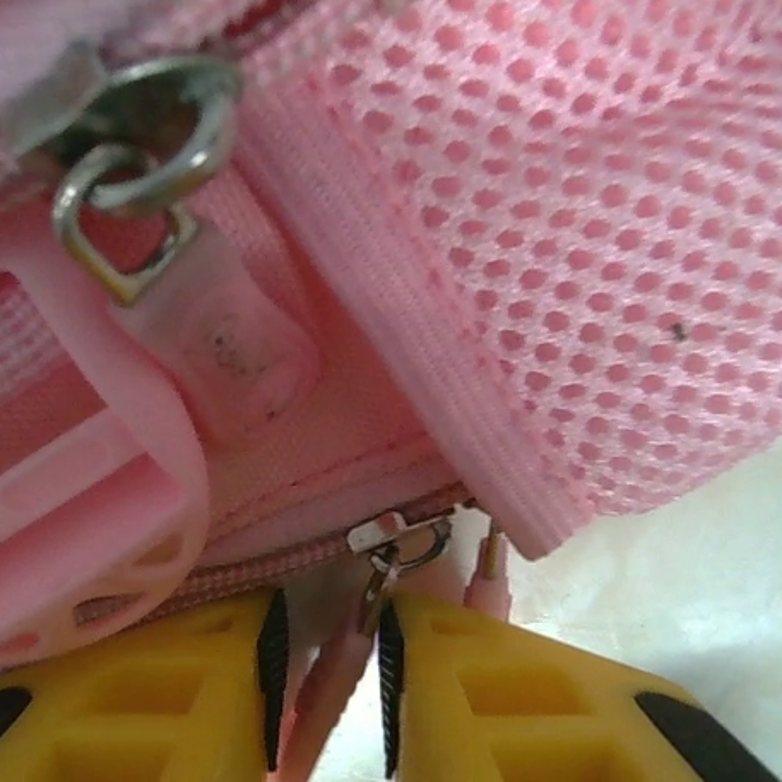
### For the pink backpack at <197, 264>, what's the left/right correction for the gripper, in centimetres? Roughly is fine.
left: 1 cm

